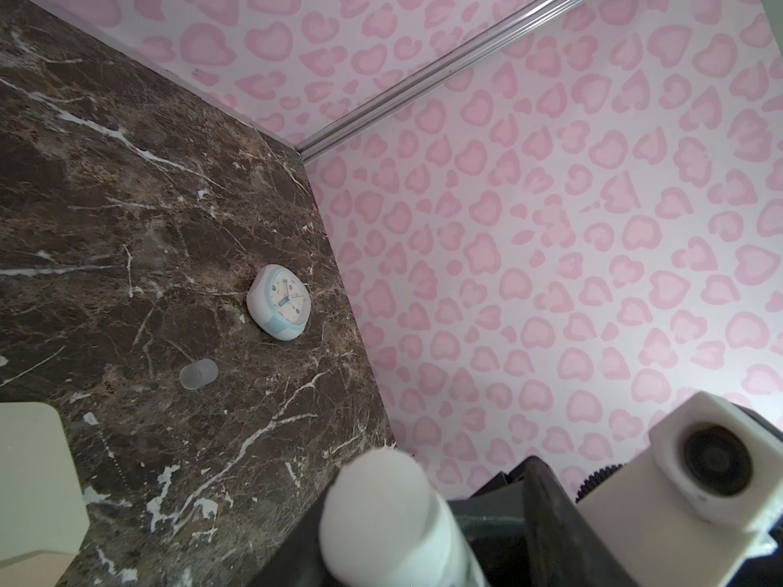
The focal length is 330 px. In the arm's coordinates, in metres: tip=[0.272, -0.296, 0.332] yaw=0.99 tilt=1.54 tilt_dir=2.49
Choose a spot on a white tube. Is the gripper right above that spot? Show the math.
White tube: pixel (384, 512)
Going straight down, the gripper lands: left of the picture
Offset right in the picture ≈ -0.026 m (measured parallel to the ground, though from here the point appears right of the landing spot)
Offset up in the picture ≈ -0.020 m
Picture right, in the arm's axes = (cos(yaw), sin(yaw)) = (cos(0.99), sin(0.99)) = (0.549, 0.836)
Picture up, in the arm's axes = (-sin(yaw), cos(yaw)) = (-0.836, 0.549)
Move = offset right × picture right + offset up × picture up = -0.026 × (0.549, 0.836) + (-0.020) × (-0.836, 0.549) = (0.002, -0.033) m
New position = tip + move = (0.272, -0.296) + (0.002, -0.033) = (0.274, -0.329) m
Length of the move = √(0.002² + (-0.033)²) = 0.033 m
Lined up (within 0.02 m)? 0.033 ≥ 0.02, so no
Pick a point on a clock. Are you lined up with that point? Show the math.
Clock: pixel (280, 302)
Going straight down, the gripper lands: left of the picture
Offset right in the picture ≈ 0.051 m
Offset up in the picture ≈ 0.349 m
Picture right, in the arm's axes = (cos(yaw), sin(yaw)) = (cos(0.99), sin(0.99)) = (0.549, 0.836)
Picture up, in the arm's axes = (-sin(yaw), cos(yaw)) = (-0.836, 0.549)
Move = offset right × picture right + offset up × picture up = 0.051 × (0.549, 0.836) + 0.349 × (-0.836, 0.549) = (-0.264, 0.234) m
New position = tip + move = (0.272, -0.296) + (-0.264, 0.234) = (0.008, -0.062) m
Length of the move = √((-0.264)² + 0.234²) = 0.353 m
Lined up (within 0.02 m)? 0.353 ≥ 0.02, so no
